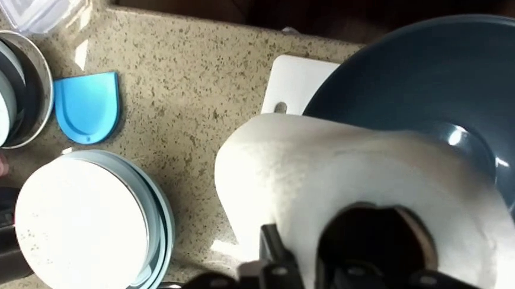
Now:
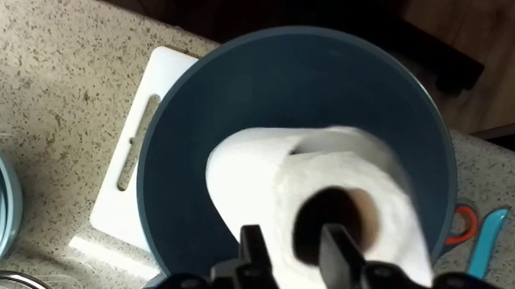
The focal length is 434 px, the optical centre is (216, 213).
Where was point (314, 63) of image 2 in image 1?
[456, 49]
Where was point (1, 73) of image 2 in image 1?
[138, 106]
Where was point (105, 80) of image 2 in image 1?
[231, 97]
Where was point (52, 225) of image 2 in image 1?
[199, 236]
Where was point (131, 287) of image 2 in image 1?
hidden
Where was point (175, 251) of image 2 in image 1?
hidden
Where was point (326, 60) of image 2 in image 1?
[469, 43]
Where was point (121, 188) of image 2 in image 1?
hidden
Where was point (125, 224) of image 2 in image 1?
hidden
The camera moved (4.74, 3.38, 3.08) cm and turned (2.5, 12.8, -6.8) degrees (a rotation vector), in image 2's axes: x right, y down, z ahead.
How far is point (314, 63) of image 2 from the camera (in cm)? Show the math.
In image 1: (456, 49)
Lens distortion: small
With the camera's turn undone = (456, 49) rotated by (-2.5, -12.8, 6.8) degrees = (354, 105)
Disparity in y = 105 - 63 = 42 px
Pixels from centre = 105 - 213 = -108 px
Depth = (focal length × move down - pixels from centre × move ahead) / disparity = (434 × 3.38 - (-108) × 3.08) / 42 = (1466.92 - (-332.64)) / 42 = 1799.56 / 42 = 42.8 cm
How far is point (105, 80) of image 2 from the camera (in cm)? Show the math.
In image 1: (231, 97)
Lens distortion: small
With the camera's turn undone = (231, 97) rotated by (-2.5, -12.8, 6.8) degrees = (146, 112)
Disparity in x = 146 - 105 = 41 px
Pixels from centre = 146 - 216 = -70 px
Depth = (focal length × move right - pixels from centre × move ahead) / disparity = (434 × 4.74 - (-70) × 3.08) / 41 = (2057.16 - (-215.6)) / 41 = 2272.76 / 41 = 55.4 cm
